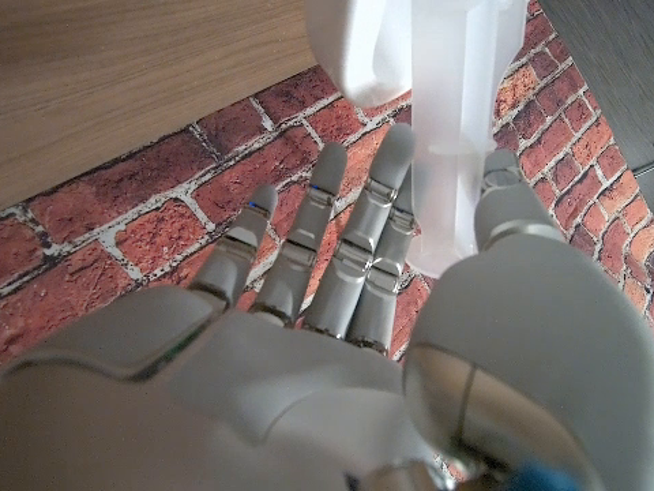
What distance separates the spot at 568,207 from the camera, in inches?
24.5 in
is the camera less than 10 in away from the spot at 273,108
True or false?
false
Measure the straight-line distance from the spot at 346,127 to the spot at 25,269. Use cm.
41.4 cm
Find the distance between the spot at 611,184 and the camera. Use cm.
67.1 cm
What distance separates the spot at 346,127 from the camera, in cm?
48.7 cm
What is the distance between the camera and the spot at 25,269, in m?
0.344 m
